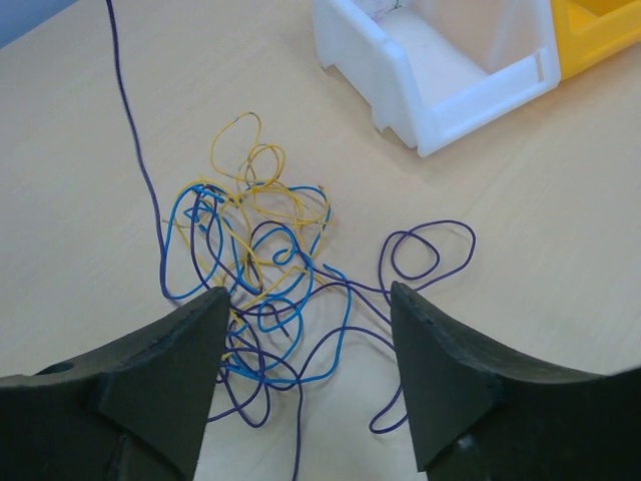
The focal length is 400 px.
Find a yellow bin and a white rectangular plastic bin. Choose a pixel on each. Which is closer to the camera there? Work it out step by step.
Yellow bin: pixel (595, 29), depth ≈ 27.5 cm
White rectangular plastic bin: pixel (439, 67), depth ≈ 33.6 cm
Comparison: 27.5 < 33.6
Closer to the camera: yellow bin
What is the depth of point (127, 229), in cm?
29.8
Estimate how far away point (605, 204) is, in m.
0.262
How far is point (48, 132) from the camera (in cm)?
35.9
